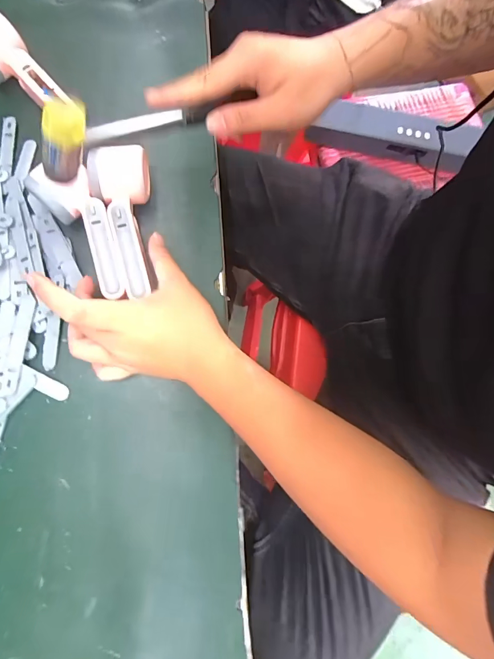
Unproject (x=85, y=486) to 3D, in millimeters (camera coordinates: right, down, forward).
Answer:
(-156, 146, 334)

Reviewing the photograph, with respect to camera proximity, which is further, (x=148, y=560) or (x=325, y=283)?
(x=325, y=283)

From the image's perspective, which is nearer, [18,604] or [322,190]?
[18,604]

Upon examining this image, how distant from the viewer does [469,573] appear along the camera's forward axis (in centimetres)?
25.0

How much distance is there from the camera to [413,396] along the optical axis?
1.150ft

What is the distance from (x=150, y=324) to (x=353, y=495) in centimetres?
20.5

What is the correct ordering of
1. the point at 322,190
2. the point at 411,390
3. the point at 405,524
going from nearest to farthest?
the point at 405,524 → the point at 411,390 → the point at 322,190

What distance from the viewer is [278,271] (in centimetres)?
52.2

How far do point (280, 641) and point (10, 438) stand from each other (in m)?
0.334

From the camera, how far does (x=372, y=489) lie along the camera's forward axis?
28.6cm

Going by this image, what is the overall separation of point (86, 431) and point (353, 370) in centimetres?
32.1

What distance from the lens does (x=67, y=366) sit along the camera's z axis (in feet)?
1.112

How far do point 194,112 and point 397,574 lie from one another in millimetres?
373

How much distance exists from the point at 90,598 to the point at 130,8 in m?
0.664

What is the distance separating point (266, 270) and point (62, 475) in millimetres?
365

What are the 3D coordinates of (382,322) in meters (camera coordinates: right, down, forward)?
(0.148, -0.013, 0.406)

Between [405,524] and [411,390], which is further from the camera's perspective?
[411,390]

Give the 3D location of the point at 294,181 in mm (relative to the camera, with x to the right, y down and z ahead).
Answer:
(65, -214, 481)

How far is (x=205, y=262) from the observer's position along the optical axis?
14.53 inches

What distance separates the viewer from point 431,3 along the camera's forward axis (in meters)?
0.271

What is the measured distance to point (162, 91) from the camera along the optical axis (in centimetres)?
24.9

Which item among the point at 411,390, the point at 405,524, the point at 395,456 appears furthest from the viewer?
the point at 411,390

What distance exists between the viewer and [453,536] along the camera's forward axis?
261 mm
